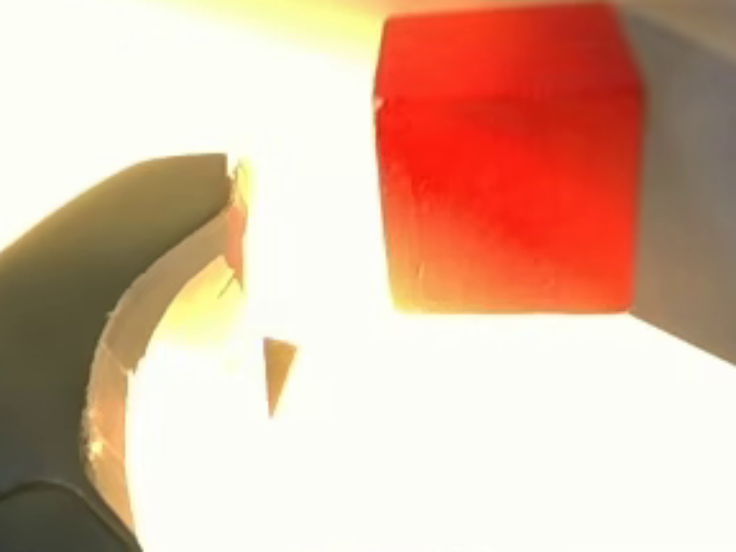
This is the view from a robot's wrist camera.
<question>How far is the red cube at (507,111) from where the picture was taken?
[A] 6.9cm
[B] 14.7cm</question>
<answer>[B]</answer>
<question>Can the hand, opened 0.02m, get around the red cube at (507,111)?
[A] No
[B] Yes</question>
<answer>[A]</answer>
